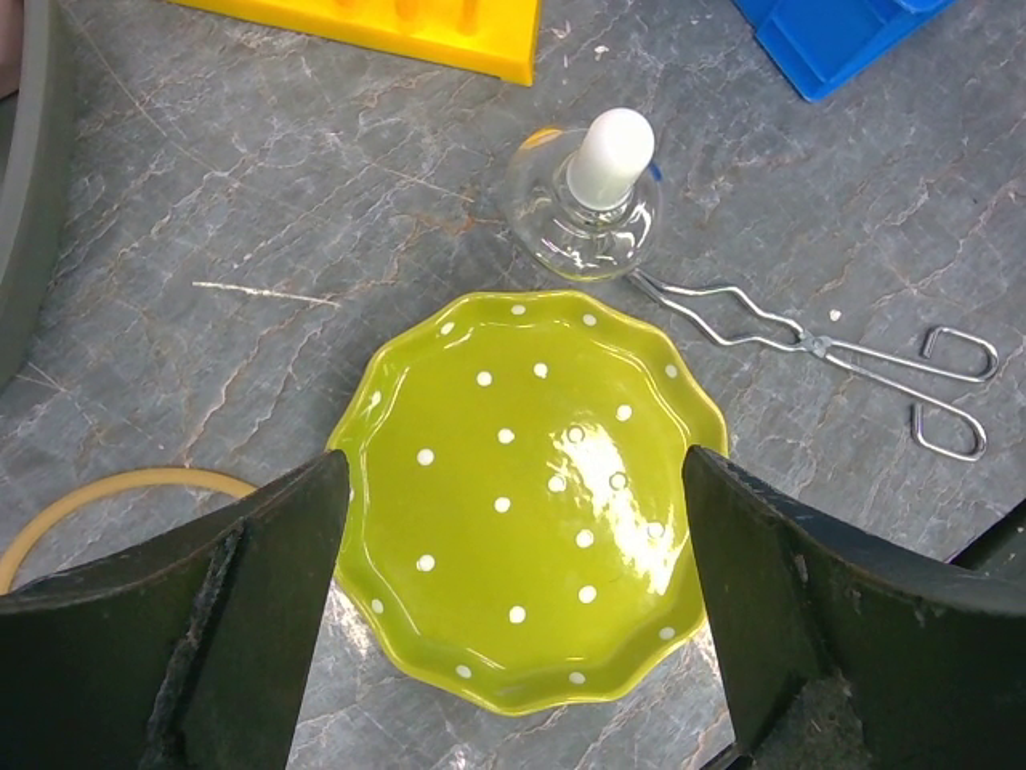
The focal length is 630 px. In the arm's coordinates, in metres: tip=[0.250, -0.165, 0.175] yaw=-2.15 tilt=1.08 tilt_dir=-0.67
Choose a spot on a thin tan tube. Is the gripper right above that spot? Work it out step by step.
Thin tan tube: at (151, 477)
Spot straight below the gripper: (470, 490)
Error right in the picture ≈ -0.145 m
Error up in the picture ≈ 0.006 m
Picture right, in the arm's axes = (cos(yaw), sin(yaw)) = (cos(-2.15), sin(-2.15)) = (-0.547, -0.837)
Picture up, in the arm's axes = (-sin(yaw), cos(yaw)) = (0.837, -0.547)
Move = error right * picture right + error up * picture up = -0.145 * (-0.547, -0.837) + 0.006 * (0.837, -0.547) = (0.084, 0.118) m
Goal = tip + move = (0.250, -0.165) + (0.084, 0.118) = (0.334, -0.047) m
Length of the move = sqrt(0.084^2 + 0.118^2) = 0.145 m
Lined up (within 0.02 m)? 0.145 >= 0.02, so no
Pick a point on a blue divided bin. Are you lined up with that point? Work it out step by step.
Blue divided bin: at (821, 40)
Spot straight below the gripper: (470, 490)
Error right in the picture ≈ 0.189 m
Error up in the picture ≈ 0.243 m
Picture right, in the arm's axes = (cos(yaw), sin(yaw)) = (cos(-2.15), sin(-2.15)) = (-0.547, -0.837)
Picture up, in the arm's axes = (-sin(yaw), cos(yaw)) = (0.837, -0.547)
Move = error right * picture right + error up * picture up = 0.189 * (-0.547, -0.837) + 0.243 * (0.837, -0.547) = (0.100, -0.291) m
Goal = tip + move = (0.250, -0.165) + (0.100, -0.291) = (0.350, -0.456) m
Length of the move = sqrt(0.100^2 + (-0.291)^2) = 0.308 m
Lined up (within 0.02 m)? 0.308 >= 0.02, so no
